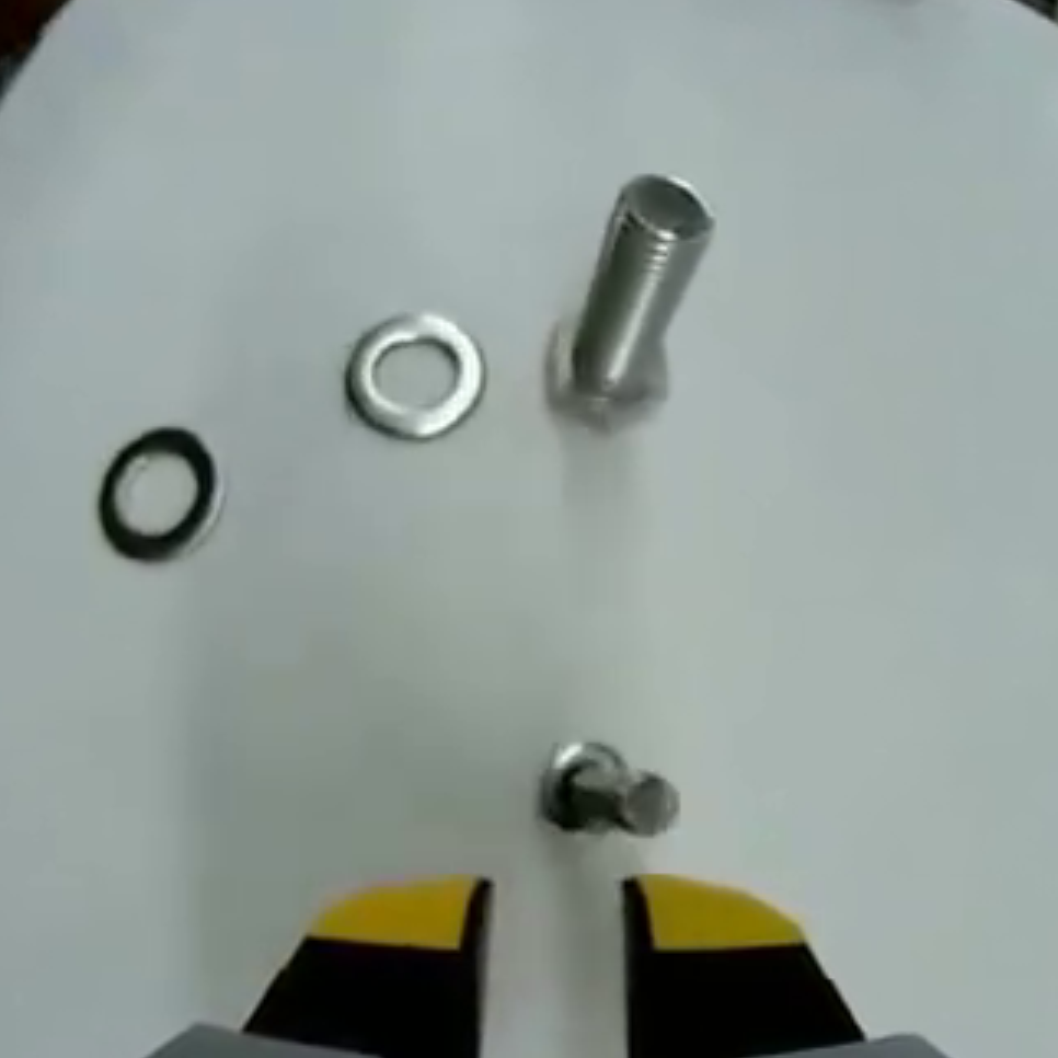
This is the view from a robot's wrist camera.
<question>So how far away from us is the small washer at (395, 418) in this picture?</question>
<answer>16.7 cm</answer>
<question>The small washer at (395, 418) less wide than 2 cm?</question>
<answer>no</answer>
